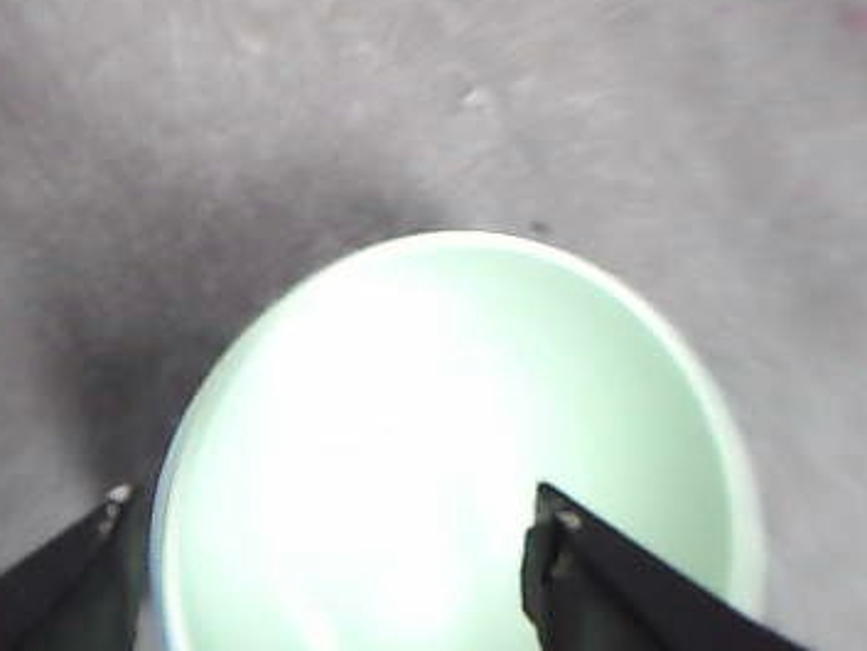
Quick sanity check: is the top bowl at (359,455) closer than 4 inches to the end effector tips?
No.

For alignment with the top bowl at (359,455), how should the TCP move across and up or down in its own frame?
Right by 0.2 inches, down by 2.9 inches.

